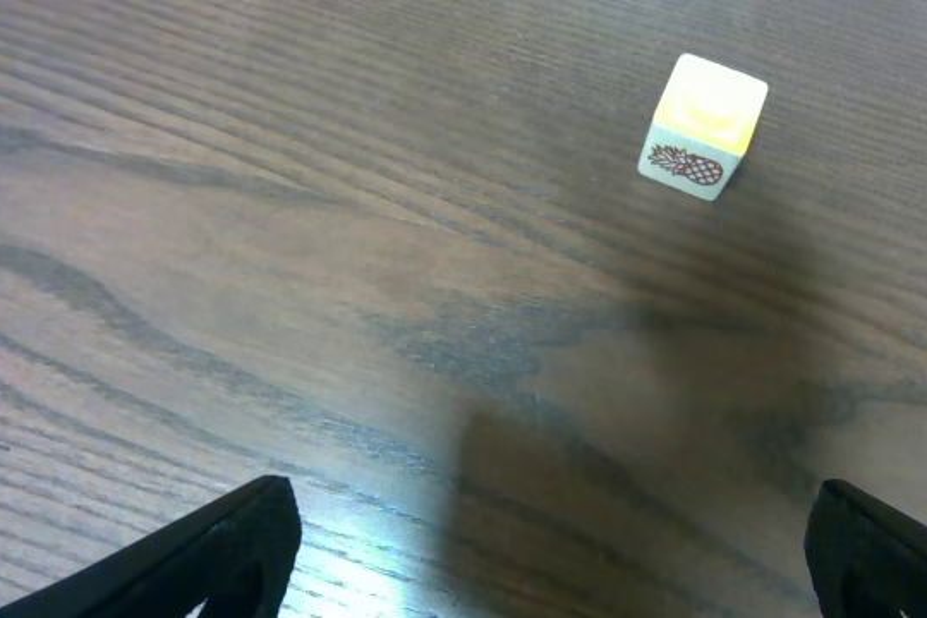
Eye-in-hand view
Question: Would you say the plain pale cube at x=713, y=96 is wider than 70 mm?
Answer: no

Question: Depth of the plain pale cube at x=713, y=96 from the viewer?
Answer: around 171 mm

